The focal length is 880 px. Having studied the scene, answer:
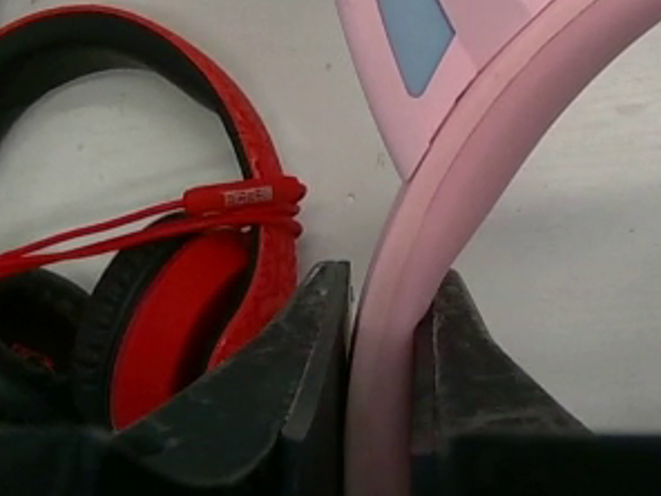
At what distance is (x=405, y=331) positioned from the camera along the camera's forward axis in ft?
0.376

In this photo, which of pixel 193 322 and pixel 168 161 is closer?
pixel 193 322

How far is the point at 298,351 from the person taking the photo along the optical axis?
4.11 inches

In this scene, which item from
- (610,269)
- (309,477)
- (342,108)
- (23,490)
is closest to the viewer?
(23,490)

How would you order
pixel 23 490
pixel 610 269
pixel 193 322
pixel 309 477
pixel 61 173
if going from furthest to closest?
pixel 61 173, pixel 610 269, pixel 193 322, pixel 309 477, pixel 23 490

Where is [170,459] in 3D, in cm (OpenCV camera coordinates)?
(-1.3, 1.7, 7.3)

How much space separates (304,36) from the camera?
0.368 meters

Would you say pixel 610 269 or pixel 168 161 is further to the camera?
pixel 168 161

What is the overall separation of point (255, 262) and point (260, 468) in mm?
247

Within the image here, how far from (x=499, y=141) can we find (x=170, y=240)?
210 mm

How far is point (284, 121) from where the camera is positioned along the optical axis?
0.371 metres

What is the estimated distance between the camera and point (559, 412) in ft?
0.280

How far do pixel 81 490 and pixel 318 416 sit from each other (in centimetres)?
5.4

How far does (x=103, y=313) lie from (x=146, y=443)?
230 millimetres

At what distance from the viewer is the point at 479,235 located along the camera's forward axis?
351 millimetres

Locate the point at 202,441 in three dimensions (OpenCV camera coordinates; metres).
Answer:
(-0.011, 0.017, 0.078)

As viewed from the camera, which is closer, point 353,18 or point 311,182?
point 353,18

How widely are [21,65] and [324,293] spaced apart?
0.932 feet

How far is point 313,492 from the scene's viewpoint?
3.63 inches

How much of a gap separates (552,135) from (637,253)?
2.27 inches

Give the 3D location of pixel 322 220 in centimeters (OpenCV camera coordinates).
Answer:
(-0.3, -1.2, 36.7)

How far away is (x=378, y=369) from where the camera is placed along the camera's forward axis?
0.375 feet

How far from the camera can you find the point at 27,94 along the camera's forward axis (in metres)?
0.388
